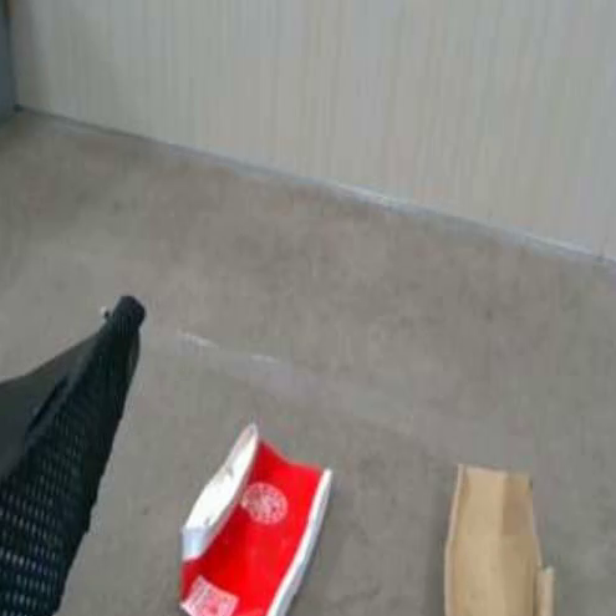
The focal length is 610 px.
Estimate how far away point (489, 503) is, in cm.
52.6
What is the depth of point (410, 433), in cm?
64.6
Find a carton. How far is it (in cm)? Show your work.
Position in the image: (253, 545)
Opposite edges: (187, 519), (304, 575)
Span in pixels = √((304 − 187)² + (575 − 519)²) = 130 px
Actual span ≈ 9.9 cm
Distance = focal length × actual span / span in pixels = 610 × 9.9 / 130 = 46.5 cm
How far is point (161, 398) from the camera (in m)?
0.630
